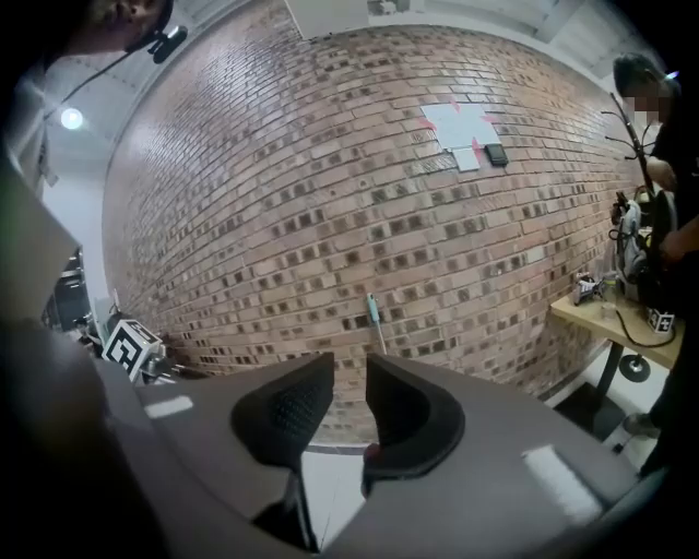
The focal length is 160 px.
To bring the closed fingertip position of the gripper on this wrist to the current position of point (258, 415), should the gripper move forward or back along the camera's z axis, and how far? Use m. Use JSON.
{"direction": "back", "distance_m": 0.063}

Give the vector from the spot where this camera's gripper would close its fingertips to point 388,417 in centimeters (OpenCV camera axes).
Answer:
(2.9, 2.9, -3.0)

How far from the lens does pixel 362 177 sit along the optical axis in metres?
0.55

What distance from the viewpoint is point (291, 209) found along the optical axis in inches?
23.60

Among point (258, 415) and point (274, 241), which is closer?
point (258, 415)

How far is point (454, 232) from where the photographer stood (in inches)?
20.51

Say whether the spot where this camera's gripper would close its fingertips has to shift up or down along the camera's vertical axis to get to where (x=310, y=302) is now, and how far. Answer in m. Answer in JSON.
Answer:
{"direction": "down", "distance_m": 0.061}

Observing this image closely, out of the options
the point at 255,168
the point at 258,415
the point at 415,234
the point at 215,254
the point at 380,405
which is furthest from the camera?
the point at 215,254

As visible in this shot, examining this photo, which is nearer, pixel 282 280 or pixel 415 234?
pixel 415 234

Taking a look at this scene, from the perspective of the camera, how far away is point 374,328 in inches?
24.21

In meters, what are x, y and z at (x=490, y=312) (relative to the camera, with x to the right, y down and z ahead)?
(0.559, 0.154, 0.533)

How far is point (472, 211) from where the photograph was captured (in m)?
0.50

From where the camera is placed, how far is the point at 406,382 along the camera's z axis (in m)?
0.07

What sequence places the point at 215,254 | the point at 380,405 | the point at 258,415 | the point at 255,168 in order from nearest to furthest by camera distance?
the point at 258,415 < the point at 380,405 < the point at 255,168 < the point at 215,254

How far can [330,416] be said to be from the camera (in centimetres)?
71.8

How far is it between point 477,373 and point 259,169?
1.33 meters

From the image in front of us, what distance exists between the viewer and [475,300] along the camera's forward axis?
0.54m

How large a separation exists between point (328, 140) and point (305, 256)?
1.540 feet

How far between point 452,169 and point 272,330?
3.253ft

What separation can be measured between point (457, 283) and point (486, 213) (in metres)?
0.29

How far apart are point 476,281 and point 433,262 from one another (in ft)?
0.63

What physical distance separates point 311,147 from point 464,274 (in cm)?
76.1

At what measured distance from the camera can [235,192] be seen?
0.63 m

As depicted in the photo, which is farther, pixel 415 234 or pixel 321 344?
pixel 321 344

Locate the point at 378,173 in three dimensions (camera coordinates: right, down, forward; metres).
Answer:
(0.099, -0.363, 0.533)

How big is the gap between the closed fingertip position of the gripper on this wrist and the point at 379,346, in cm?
58.0

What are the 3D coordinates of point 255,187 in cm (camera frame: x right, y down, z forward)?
(-41.5, -37.9, 61.0)
